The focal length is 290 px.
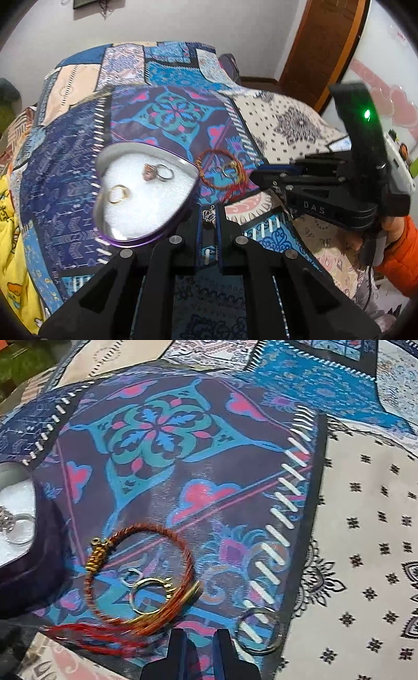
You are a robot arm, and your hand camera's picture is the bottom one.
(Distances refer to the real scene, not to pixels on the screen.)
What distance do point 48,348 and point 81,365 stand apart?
1.358 meters

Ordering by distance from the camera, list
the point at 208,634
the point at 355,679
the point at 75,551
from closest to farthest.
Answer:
the point at 355,679
the point at 208,634
the point at 75,551

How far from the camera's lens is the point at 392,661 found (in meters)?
0.091

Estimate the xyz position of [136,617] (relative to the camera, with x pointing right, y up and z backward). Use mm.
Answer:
(-34, -50, -127)

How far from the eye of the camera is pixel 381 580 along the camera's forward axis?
127 mm

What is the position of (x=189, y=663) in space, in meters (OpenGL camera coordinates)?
(-0.008, -0.064, -0.111)

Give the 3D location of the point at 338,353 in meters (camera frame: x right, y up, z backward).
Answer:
(0.247, 0.316, -0.470)

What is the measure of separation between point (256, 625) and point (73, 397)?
0.243m

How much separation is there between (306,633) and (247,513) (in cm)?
6.7

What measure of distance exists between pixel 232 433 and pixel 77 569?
0.124 metres

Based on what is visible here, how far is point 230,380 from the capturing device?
0.790ft

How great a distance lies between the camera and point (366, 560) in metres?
0.134

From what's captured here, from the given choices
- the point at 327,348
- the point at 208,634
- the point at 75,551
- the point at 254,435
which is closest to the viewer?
the point at 208,634

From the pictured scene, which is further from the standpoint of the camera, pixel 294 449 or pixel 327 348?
pixel 327 348

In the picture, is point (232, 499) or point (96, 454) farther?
point (96, 454)

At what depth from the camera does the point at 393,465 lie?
0.162 meters

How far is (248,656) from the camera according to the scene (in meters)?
0.113

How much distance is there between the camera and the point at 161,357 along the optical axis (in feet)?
1.638

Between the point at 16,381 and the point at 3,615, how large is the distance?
1631 mm

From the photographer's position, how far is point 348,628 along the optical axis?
0.378 ft

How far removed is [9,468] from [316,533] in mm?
196

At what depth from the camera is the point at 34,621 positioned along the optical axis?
125mm
